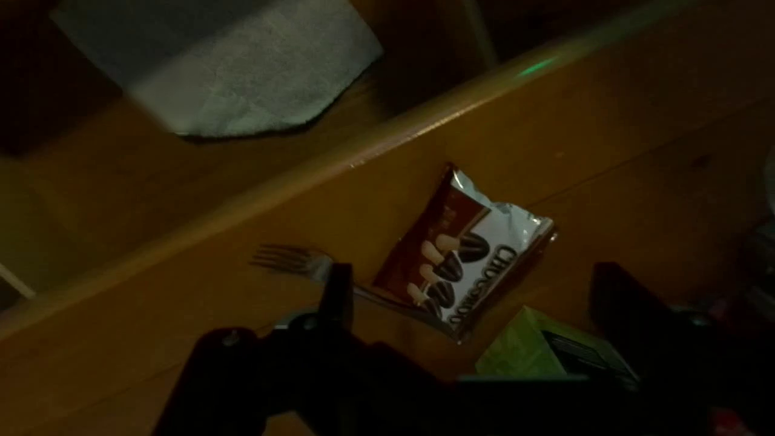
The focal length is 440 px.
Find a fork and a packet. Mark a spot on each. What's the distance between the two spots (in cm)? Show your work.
Fork: at (289, 259), depth ≈ 29.8 cm
Packet: at (474, 237), depth ≈ 27.6 cm
Difference in the image plane ≈ 12.2 cm
Depth difference = 29.8 − 27.6 = 2.2 cm
Distance = √(difference in the image plane² + depth difference²) = √(12.2² + 2.2²) = 12.4 cm
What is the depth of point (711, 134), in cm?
29.8
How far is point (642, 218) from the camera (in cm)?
32.2
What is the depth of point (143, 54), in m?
0.453
